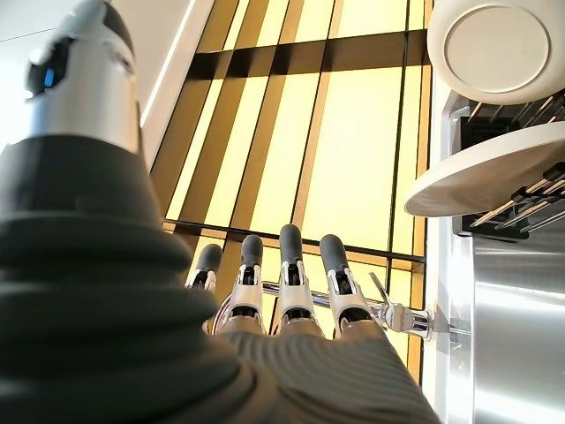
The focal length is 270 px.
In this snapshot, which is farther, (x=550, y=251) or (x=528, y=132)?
(x=550, y=251)

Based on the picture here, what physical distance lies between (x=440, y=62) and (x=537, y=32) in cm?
10.1

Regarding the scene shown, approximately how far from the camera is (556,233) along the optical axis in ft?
1.20

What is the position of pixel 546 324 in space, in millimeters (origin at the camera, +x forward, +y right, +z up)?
(341, 343, -154)

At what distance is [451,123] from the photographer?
20.91 inches

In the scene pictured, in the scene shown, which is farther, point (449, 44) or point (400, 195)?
point (400, 195)

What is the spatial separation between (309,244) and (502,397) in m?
0.38

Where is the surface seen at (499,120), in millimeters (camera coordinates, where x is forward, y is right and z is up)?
(464, 388, 126)

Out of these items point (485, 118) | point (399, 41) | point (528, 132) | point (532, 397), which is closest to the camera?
point (528, 132)

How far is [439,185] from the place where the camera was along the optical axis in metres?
0.28

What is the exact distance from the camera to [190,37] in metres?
0.95

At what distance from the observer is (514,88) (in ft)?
1.20

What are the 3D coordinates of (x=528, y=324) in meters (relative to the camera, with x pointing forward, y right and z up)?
(0.347, 0.327, -0.156)

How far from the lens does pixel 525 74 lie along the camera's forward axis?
13.81 inches

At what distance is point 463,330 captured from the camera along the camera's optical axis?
38.7cm

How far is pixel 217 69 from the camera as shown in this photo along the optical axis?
3.273 ft

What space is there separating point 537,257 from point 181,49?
1.00 m

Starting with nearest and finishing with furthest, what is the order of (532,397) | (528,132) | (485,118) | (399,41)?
(528,132), (532,397), (485,118), (399,41)

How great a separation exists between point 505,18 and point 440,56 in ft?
0.24

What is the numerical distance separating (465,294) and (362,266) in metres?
0.20

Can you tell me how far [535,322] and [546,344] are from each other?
0.079 ft

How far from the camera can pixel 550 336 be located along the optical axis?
0.34 m

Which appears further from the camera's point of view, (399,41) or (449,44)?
(399,41)
